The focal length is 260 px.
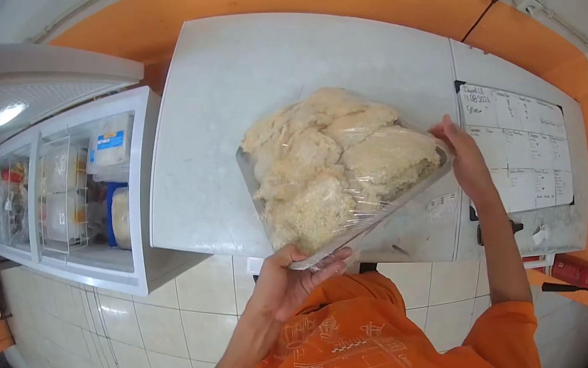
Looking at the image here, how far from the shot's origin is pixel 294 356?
0.889 ft

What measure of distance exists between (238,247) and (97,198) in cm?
102.5

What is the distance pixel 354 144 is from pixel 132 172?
2.191 ft

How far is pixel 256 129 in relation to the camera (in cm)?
53.3

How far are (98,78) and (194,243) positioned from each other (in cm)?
53.9

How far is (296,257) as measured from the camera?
1.012 feet

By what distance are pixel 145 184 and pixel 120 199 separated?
461mm

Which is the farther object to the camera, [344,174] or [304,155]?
[304,155]

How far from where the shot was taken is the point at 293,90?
2.056ft

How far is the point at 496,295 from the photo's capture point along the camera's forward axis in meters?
0.297

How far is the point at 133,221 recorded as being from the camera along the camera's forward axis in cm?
67.4

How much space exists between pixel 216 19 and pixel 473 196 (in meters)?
0.783

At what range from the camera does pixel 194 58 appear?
0.633m

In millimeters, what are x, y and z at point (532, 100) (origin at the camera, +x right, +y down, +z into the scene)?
(821, -320, 583)

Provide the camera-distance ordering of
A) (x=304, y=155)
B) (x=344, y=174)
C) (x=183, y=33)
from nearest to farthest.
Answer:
(x=344, y=174), (x=304, y=155), (x=183, y=33)

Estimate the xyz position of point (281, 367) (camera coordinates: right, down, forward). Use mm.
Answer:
(-20, 222, 259)

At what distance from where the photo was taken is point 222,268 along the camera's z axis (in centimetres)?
138.1

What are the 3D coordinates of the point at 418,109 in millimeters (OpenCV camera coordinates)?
(322, -203, 606)

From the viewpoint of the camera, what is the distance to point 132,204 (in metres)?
0.678

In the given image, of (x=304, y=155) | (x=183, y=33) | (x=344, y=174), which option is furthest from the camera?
(x=183, y=33)

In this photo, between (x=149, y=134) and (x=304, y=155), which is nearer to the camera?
(x=304, y=155)

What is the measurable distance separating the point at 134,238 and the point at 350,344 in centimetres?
68.0
